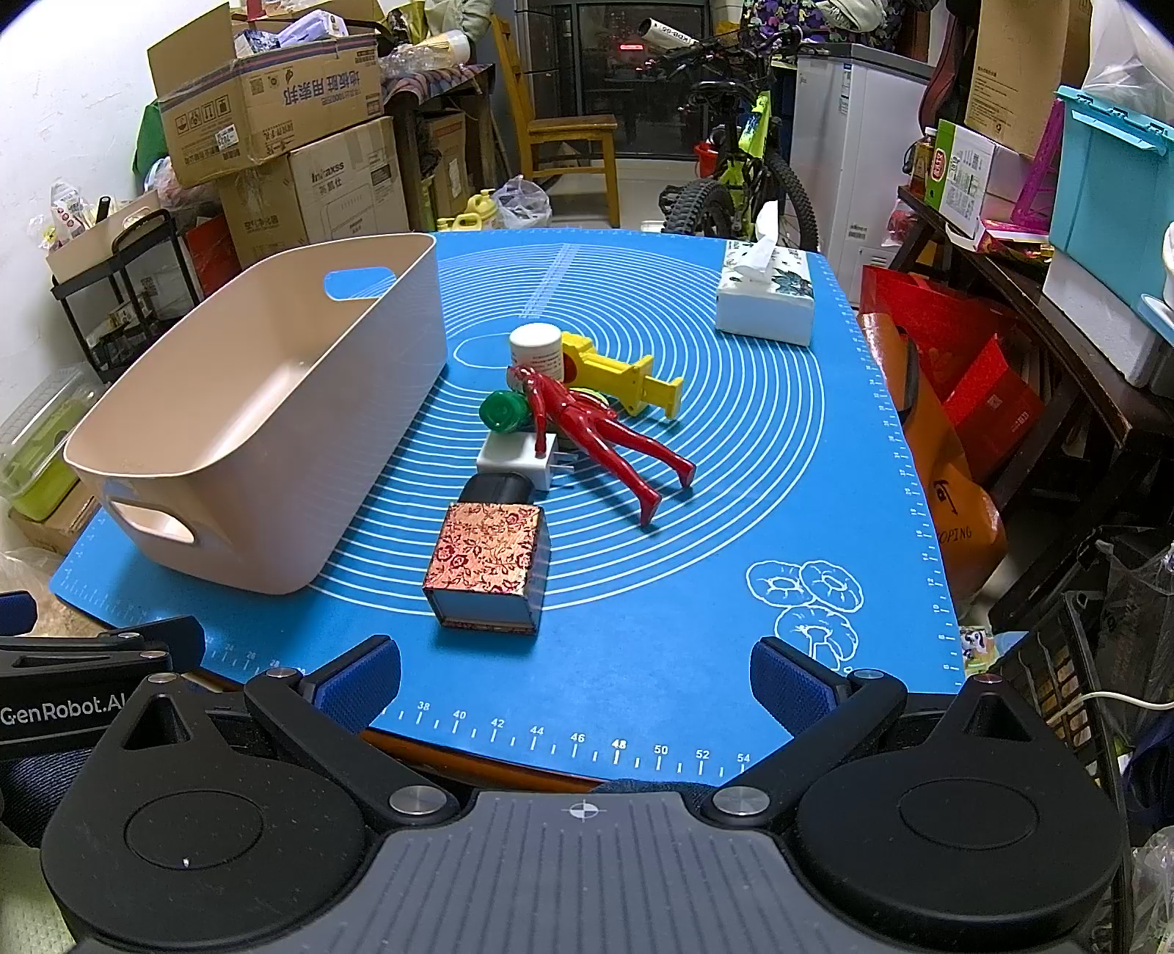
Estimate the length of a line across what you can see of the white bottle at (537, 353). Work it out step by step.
True span: about 3.6 cm
Opposite edges: (511, 353), (563, 353)
Span in the image = 563 - 511 = 52 px
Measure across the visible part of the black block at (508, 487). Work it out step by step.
True span: about 4.2 cm
Opposite edges: (464, 486), (533, 489)
Span in the image = sqrt((533 - 464)^2 + (489 - 486)^2) = 69 px
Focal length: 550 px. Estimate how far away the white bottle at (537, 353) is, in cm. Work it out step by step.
Depth = focal length * true span / span in the image = 550 * 3.6 / 52 = 38.1 cm
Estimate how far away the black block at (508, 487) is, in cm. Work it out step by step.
Depth = focal length * true span / span in the image = 550 * 4.2 / 69 = 33.5 cm
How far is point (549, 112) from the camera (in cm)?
226.9
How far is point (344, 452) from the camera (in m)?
0.308
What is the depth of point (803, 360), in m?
0.449
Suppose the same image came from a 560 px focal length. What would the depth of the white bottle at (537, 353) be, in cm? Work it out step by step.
Depth = focal length * true span / span in the image = 560 * 3.6 / 52 = 38.8 cm
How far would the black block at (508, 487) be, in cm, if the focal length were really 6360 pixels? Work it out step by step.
Depth = focal length * true span / span in the image = 6360 * 4.2 / 69 = 387.1 cm
